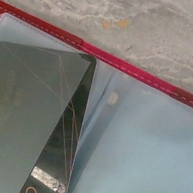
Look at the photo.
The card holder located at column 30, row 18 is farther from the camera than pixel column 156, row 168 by 24 mm.
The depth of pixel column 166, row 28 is 125 mm.
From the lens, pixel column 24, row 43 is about 140 mm away.
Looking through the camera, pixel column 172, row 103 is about 122 mm away.
